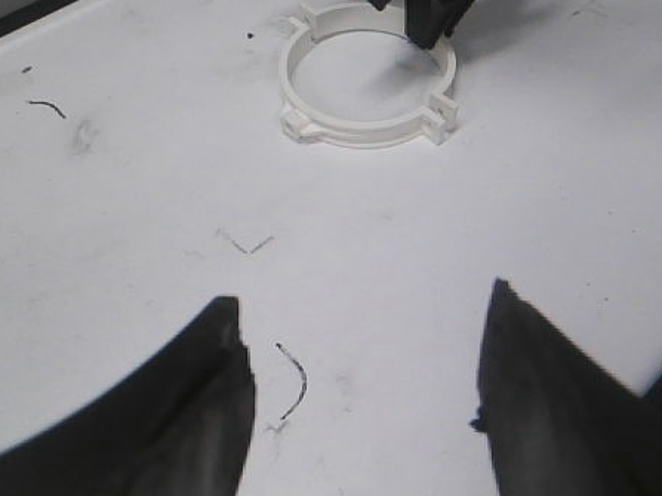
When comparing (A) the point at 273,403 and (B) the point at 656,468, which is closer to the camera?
(B) the point at 656,468

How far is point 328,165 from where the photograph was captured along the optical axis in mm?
471

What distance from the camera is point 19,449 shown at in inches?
3.06

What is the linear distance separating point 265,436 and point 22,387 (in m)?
0.13

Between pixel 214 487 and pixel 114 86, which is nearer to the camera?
pixel 214 487

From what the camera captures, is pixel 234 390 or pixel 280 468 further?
pixel 280 468

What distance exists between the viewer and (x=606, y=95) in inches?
19.56

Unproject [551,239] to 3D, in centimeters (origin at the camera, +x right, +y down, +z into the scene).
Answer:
(13.3, -0.5, 43.3)

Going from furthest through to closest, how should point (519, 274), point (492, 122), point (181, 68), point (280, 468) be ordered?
point (181, 68) > point (492, 122) > point (519, 274) > point (280, 468)

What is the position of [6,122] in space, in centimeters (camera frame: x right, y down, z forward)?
(-21.8, -8.6, 50.0)

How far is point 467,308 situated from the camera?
41.1cm

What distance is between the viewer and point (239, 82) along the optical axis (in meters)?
0.52

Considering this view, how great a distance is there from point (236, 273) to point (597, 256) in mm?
213

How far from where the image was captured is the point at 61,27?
21.75 inches

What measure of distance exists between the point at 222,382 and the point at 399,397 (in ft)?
0.95

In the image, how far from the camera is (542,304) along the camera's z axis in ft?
1.35

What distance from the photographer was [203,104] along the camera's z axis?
0.50 metres

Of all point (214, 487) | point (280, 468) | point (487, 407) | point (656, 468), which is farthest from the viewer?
point (280, 468)

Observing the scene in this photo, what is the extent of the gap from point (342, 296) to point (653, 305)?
0.18 meters

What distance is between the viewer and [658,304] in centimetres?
40.7

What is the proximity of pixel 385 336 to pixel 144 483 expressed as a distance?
0.33 metres

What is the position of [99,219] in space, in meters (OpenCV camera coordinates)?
(-0.140, -0.018, 0.454)
